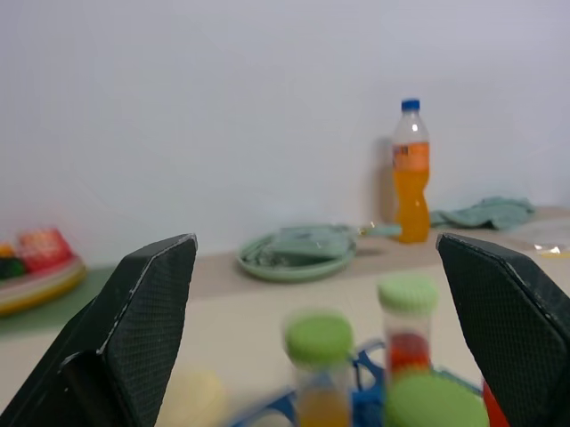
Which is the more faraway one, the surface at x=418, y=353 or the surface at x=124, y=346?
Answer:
The surface at x=418, y=353.
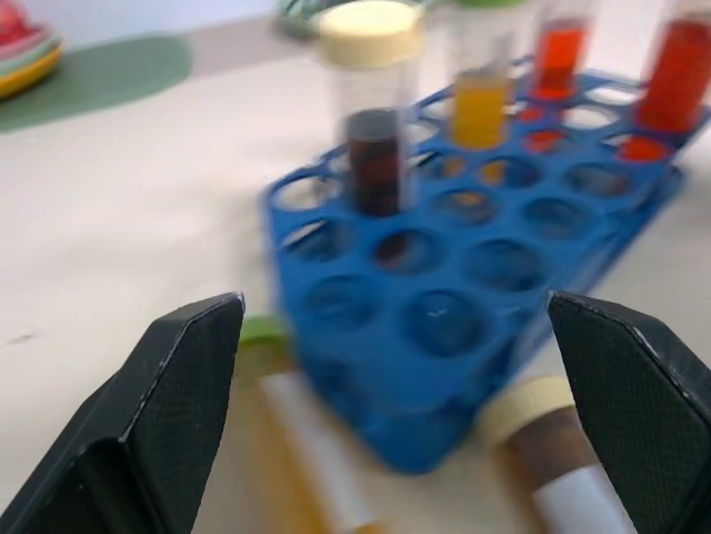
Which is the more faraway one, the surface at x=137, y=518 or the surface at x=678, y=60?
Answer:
The surface at x=678, y=60.
